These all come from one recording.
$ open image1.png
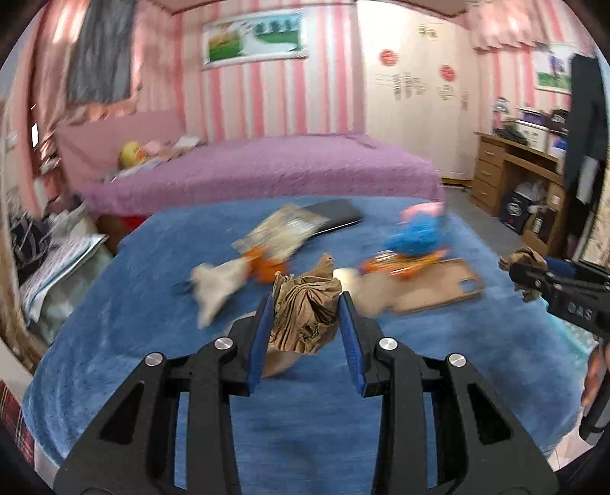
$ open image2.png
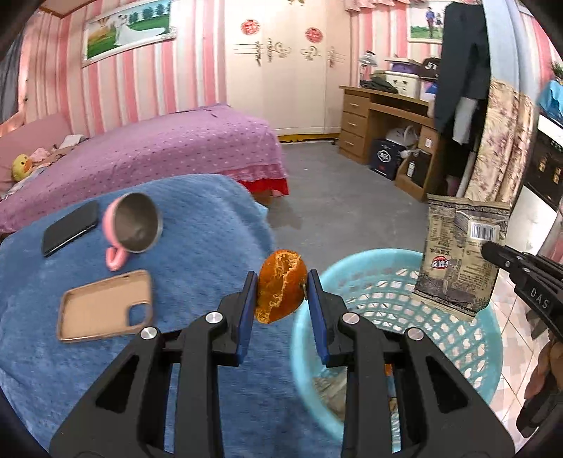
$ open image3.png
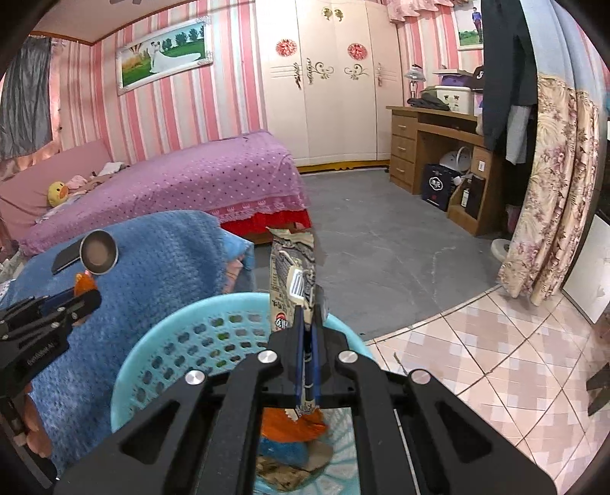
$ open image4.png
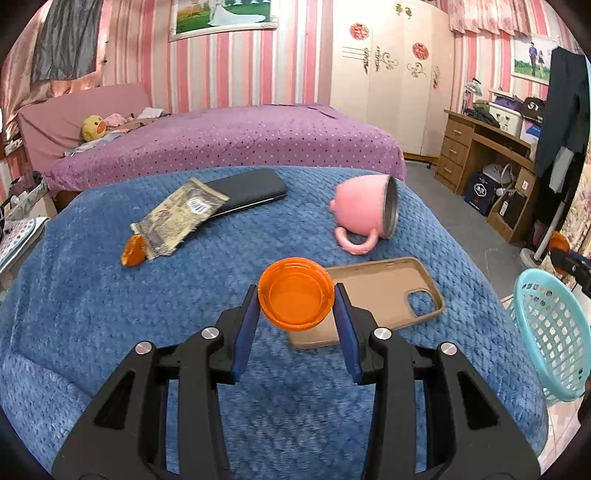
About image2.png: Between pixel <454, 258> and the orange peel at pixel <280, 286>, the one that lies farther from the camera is pixel <454, 258>.
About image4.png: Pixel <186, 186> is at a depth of 30.5 cm.
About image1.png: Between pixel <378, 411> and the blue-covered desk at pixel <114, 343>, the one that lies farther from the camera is the blue-covered desk at pixel <114, 343>.
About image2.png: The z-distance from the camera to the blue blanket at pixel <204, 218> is 30.0 cm.
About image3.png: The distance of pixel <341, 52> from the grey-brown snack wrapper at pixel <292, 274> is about 264.4 cm.
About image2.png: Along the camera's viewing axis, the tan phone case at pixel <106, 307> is 17.0 cm out.
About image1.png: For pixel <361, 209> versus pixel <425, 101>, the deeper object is pixel <425, 101>.
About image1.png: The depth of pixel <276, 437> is 13.5 cm.
